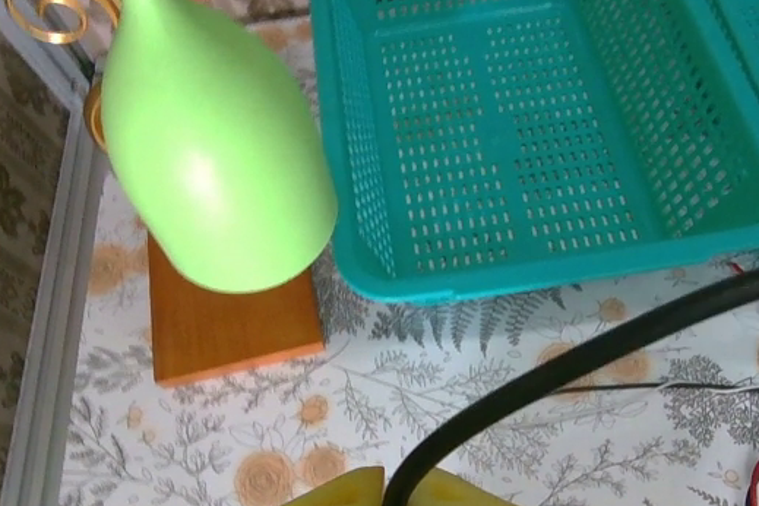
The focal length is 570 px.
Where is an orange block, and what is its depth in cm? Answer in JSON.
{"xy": [228, 325], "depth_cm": 40.6}
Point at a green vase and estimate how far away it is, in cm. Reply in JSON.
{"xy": [214, 157], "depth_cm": 18.7}
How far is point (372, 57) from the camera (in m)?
0.513
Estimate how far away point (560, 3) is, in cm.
51.9
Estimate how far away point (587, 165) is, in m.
0.452
